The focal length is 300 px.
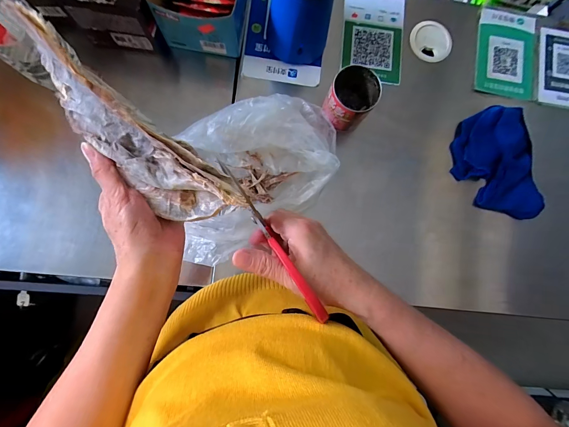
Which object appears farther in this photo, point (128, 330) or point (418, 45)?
point (418, 45)

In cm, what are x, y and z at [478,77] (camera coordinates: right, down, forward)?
(31.5, -22.2, 48.0)

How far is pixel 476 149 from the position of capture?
452 mm

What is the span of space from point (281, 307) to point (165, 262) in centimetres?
12.3

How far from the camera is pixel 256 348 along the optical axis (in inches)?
8.98

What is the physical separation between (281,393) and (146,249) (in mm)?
158

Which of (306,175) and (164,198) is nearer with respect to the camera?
(164,198)

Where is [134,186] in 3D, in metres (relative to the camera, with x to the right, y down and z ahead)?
(-0.135, -0.024, 0.267)

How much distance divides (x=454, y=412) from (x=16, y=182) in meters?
0.584

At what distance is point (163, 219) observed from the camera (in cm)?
27.6

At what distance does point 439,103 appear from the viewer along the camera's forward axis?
0.477 meters

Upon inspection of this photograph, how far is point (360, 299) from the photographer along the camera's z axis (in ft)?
0.836

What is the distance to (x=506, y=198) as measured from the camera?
0.461 m

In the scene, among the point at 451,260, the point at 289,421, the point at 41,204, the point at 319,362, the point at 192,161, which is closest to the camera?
the point at 289,421

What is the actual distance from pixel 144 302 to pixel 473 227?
1.864 metres

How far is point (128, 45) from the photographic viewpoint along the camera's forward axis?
42.1 cm

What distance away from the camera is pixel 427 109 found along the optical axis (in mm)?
475

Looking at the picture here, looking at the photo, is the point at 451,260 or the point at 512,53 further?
the point at 451,260

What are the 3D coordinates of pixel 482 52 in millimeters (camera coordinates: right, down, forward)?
(328, -268, 491)

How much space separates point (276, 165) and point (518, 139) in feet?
1.210

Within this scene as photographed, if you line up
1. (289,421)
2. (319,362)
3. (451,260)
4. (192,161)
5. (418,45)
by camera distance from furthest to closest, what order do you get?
(451,260)
(418,45)
(192,161)
(319,362)
(289,421)

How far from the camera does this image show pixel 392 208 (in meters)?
0.455

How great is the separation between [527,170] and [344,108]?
1.005ft
